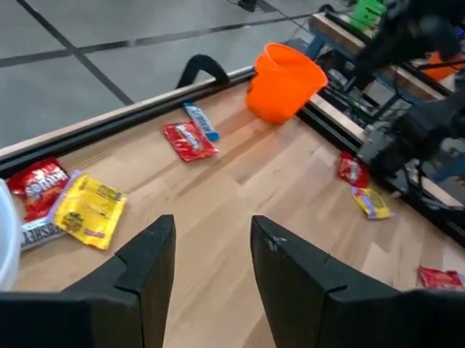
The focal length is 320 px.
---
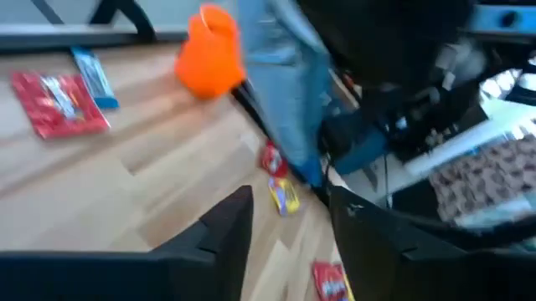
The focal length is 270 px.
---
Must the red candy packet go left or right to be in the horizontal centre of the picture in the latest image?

Right.

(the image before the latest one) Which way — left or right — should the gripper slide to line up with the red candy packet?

Left.

